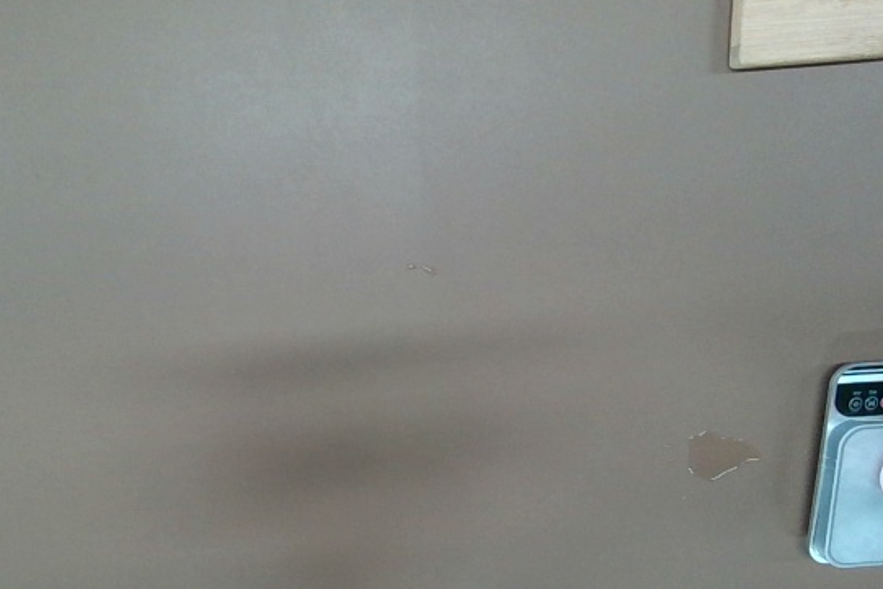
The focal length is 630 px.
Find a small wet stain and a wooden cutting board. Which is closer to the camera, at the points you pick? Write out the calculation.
Small wet stain: pixel (714, 456), depth ≈ 60.1 cm
Wooden cutting board: pixel (787, 23), depth ≈ 49.6 cm
Depths: 49.6 < 60.1
Closer: wooden cutting board
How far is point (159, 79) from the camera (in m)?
0.50
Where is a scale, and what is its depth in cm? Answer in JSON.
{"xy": [856, 487], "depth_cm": 57.4}
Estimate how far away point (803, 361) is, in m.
0.58
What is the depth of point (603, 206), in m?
0.54
